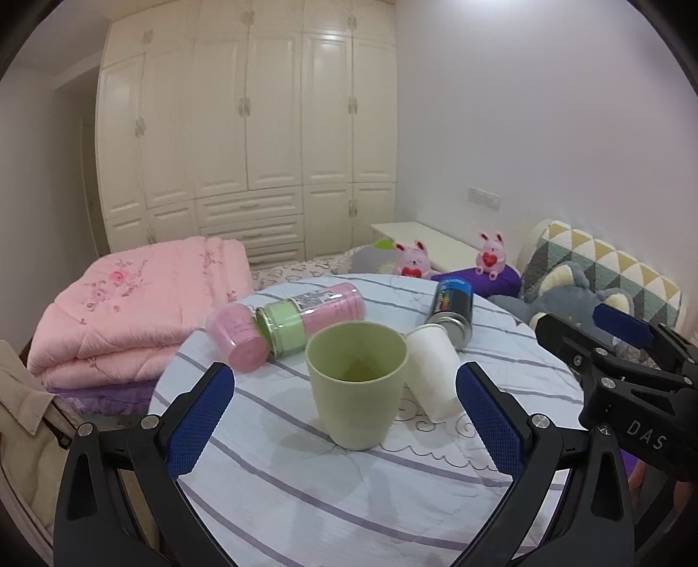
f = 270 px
Query: Estimate depth: pixel column 217, row 378. [inches]
Result: 3.7
Query: If I'm looking through this camera, how far away is pixel column 414, row 205 (inches)?
Result: 76.4
Query: Which is further off, pixel column 511, row 157 or pixel column 474, row 456?
Result: pixel column 511, row 157
Query: What's the depth of pixel column 140, row 162 in this frame (inches)?
Result: 52.0
